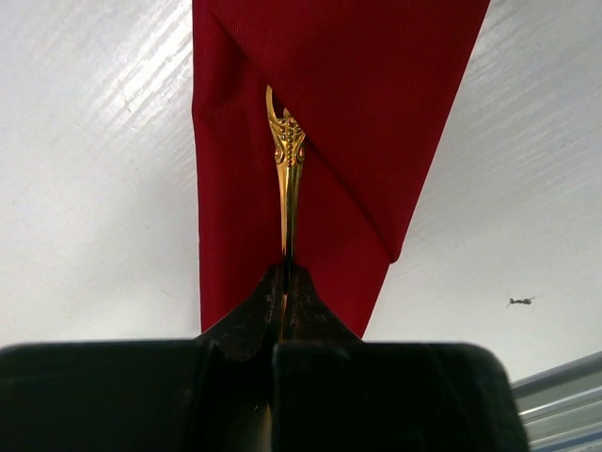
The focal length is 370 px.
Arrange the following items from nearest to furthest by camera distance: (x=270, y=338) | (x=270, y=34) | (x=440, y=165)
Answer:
(x=270, y=338) → (x=270, y=34) → (x=440, y=165)

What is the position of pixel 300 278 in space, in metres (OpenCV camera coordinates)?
(-0.001, 0.016, 0.124)

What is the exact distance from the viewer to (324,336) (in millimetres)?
77

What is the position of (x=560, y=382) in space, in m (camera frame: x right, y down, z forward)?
(0.165, 0.097, 0.234)

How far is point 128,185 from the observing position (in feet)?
0.49

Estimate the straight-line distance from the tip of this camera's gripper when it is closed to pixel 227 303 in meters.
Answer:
0.04

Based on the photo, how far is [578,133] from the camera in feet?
0.45

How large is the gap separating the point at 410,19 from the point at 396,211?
68 millimetres

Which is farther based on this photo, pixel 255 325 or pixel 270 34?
pixel 270 34

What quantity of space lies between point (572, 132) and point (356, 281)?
10.2cm

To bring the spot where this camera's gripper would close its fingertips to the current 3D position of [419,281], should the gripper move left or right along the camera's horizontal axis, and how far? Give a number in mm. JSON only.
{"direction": "right", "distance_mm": 63}

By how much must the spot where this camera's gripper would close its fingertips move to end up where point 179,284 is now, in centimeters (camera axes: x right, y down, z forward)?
(-5.6, 1.0, 3.4)

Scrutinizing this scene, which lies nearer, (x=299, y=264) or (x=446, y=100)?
(x=446, y=100)

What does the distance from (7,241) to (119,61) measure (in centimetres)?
10.7

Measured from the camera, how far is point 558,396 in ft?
0.79

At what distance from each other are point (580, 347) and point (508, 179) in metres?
0.14

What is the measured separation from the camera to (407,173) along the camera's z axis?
14.0 centimetres

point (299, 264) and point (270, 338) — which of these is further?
point (299, 264)

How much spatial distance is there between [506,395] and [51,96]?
0.16 meters

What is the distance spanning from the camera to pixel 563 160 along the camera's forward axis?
143 millimetres

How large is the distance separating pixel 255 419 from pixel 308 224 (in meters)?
0.09

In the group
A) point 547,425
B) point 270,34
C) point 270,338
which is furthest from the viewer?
point 547,425

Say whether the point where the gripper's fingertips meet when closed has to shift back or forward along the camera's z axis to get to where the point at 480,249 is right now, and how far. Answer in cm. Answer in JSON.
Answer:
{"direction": "forward", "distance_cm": 2.0}

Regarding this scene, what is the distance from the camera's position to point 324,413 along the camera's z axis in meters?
0.03

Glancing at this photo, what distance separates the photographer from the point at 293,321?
0.09m

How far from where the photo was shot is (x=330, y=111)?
0.12 m

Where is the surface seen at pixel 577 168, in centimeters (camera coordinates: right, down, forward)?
(10.9, -2.5, 14.5)
